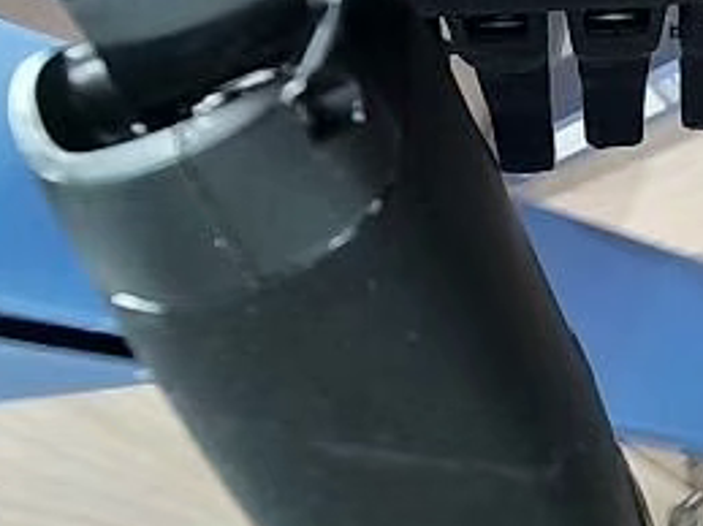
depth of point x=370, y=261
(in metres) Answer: Roughly 0.061 metres
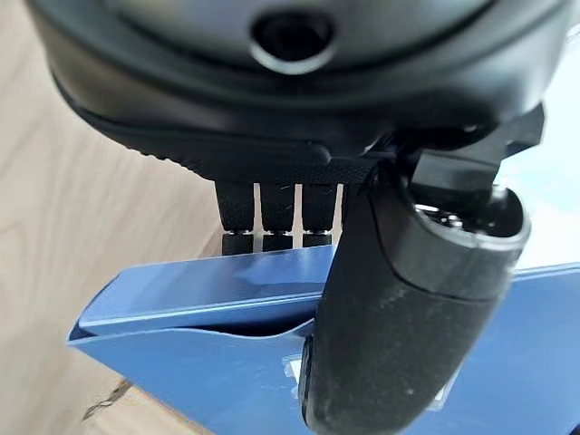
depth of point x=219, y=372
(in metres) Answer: Roughly 0.132 metres
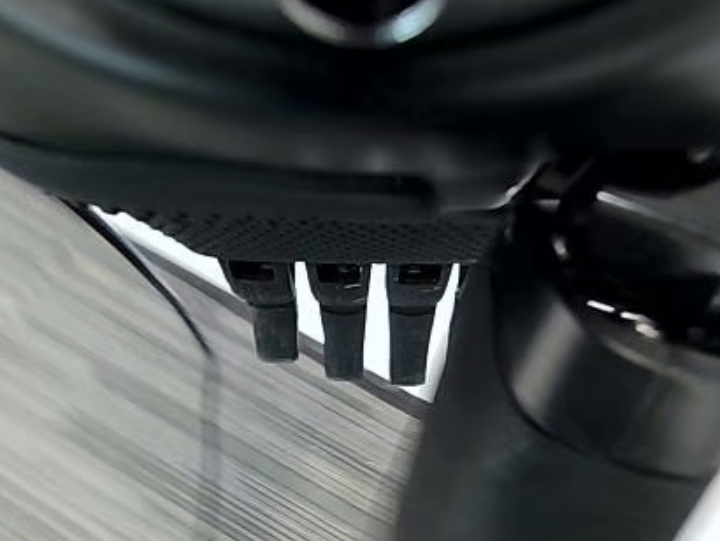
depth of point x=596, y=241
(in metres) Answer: Roughly 0.061 metres
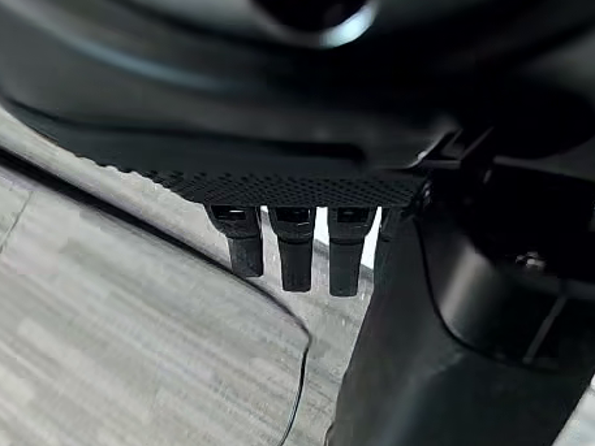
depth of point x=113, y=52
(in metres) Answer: Roughly 0.051 metres
